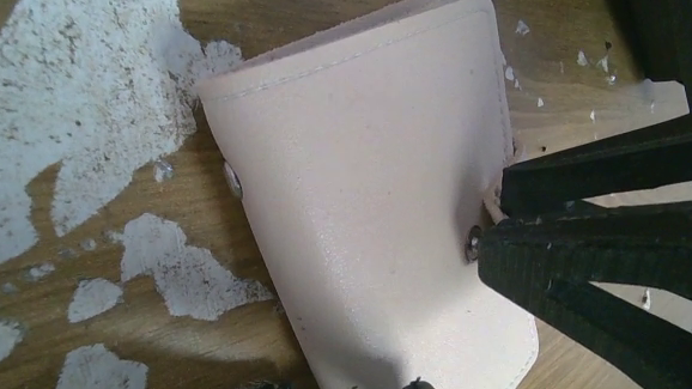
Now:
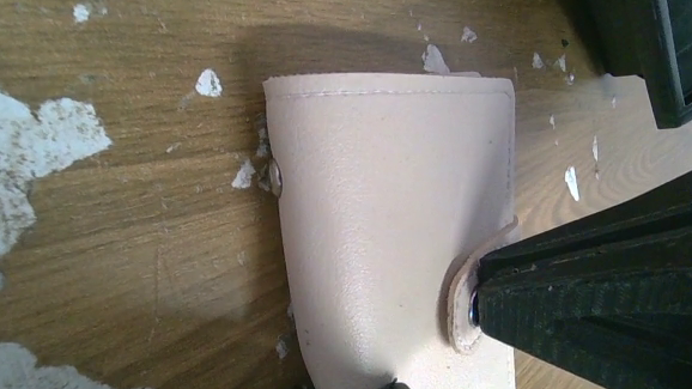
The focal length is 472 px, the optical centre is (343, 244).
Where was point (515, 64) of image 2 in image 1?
[561, 58]
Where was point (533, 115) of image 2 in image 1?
[575, 107]
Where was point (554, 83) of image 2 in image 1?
[597, 81]
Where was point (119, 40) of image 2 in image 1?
[261, 1]
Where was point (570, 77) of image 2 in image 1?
[611, 77]
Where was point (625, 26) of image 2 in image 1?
[667, 31]
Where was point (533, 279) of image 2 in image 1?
moved
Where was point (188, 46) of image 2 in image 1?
[307, 11]
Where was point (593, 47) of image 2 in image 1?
[634, 52]
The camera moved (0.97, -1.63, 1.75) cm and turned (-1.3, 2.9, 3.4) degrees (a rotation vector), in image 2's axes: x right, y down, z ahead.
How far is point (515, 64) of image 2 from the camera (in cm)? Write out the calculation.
In image 1: (561, 58)
Lens distortion: small
Corrected for the turn = (561, 58) rotated by (1.3, -2.9, -3.4) degrees = (523, 38)
Parallax in y = 38 − 64 = -26 px
Pixels from centre = 38 − 244 = -206 px
Depth = (focal length × move down − pixels from centre × move ahead) ÷ parallax = (472 × (-1.63) − (-206) × 1.75) ÷ (-26) = (-769.36 − (-360.5)) ÷ (-26) = -408.86 ÷ (-26) = 15.7 cm
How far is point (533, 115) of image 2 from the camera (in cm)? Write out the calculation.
In image 1: (575, 107)
Lens distortion: small
Corrected for the turn = (575, 107) rotated by (1.3, -2.9, -3.4) degrees = (539, 86)
Parallax in y = 86 − 115 = -29 px
Pixels from centre = 86 − 244 = -158 px
Depth = (focal length × move down − pixels from centre × move ahead) ÷ parallax = (472 × (-1.63) − (-158) × 1.75) ÷ (-29) = (-769.36 − (-276.5)) ÷ (-29) = -492.86 ÷ (-29) = 17.0 cm
